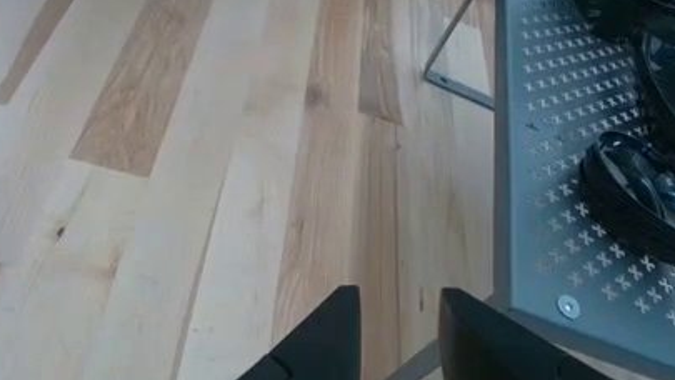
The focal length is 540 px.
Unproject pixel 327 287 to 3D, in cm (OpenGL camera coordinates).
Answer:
(-0.6, -5.9, -32.7)

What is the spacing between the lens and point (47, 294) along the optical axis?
10.61 inches

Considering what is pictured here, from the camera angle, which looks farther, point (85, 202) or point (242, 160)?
point (242, 160)

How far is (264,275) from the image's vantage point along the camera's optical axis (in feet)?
1.040

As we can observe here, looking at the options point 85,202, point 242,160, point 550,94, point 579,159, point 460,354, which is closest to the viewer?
point 460,354

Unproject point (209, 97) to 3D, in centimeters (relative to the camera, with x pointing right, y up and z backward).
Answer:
(-9.0, 6.5, -38.8)

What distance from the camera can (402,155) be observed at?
42.1cm

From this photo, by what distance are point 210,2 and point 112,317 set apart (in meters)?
0.284

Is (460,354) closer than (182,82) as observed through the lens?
Yes

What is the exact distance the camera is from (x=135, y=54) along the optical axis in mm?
390

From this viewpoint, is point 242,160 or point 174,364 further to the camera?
point 242,160

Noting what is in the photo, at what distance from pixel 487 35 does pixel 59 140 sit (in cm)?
43.3

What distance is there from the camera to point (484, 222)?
40.7 cm

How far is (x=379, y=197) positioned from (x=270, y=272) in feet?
0.343

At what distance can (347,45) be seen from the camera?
19.02 inches

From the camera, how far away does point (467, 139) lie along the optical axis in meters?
0.462

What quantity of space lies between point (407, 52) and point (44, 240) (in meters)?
0.349

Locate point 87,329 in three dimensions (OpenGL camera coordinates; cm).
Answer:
(-12.3, -6.9, -26.6)

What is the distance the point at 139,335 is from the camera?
0.892ft

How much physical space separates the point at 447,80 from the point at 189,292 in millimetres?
316

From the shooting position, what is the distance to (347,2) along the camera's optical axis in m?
0.526

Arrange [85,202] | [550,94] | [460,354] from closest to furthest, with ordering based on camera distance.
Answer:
[460,354] → [550,94] → [85,202]

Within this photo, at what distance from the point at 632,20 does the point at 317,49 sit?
239 millimetres
